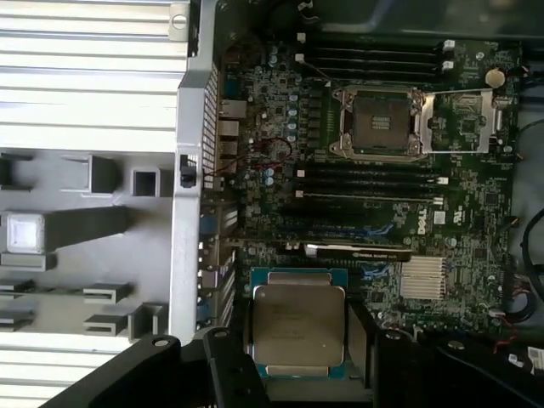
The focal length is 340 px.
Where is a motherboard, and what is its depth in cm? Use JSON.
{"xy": [369, 155], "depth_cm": 34.9}
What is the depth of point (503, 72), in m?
0.344
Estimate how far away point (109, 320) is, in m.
0.363
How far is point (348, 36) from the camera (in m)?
0.346
